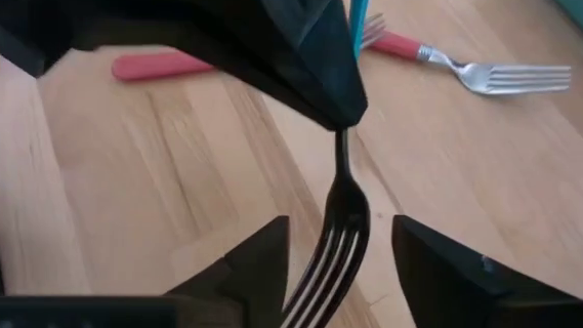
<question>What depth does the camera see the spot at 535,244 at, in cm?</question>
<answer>The camera is separated from the spot at 535,244 by 18.9 centimeters.</answer>
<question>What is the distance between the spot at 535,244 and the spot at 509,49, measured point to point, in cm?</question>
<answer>The distance of the spot at 535,244 from the spot at 509,49 is about 14.6 centimeters.</answer>
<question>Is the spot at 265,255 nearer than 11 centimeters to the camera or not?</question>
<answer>yes</answer>
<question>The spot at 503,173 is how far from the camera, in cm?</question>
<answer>In this image, the depth of the spot at 503,173 is roughly 20.7 centimeters.</answer>
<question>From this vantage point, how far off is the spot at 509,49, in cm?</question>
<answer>Seen from the camera, the spot at 509,49 lies at a depth of 24.1 centimeters.</answer>
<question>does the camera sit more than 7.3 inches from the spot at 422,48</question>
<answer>yes</answer>
